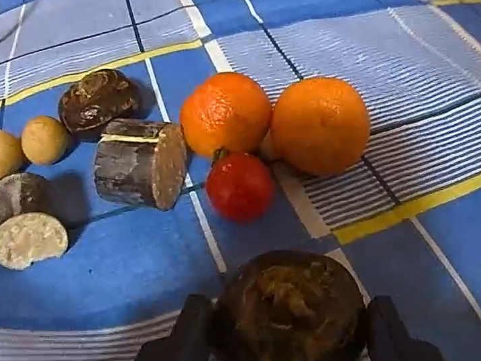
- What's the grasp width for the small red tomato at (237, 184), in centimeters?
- 2.7cm, roughly.
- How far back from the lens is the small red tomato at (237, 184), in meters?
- Depth: 0.152m.
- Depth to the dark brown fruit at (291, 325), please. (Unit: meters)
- The depth is 0.107m.
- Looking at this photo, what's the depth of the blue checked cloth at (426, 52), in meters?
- About 0.244m from the camera.
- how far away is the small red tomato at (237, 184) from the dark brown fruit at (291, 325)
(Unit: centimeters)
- I'd say 6.3cm.
